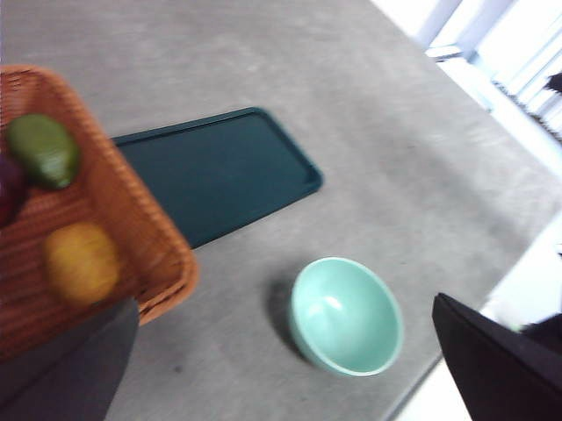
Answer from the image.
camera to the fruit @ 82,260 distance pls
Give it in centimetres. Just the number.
32.3
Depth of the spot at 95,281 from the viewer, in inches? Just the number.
12.7
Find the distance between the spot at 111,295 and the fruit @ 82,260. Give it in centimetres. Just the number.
5.2
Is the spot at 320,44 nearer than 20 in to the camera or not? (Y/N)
N
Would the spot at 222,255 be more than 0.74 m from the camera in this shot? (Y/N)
N
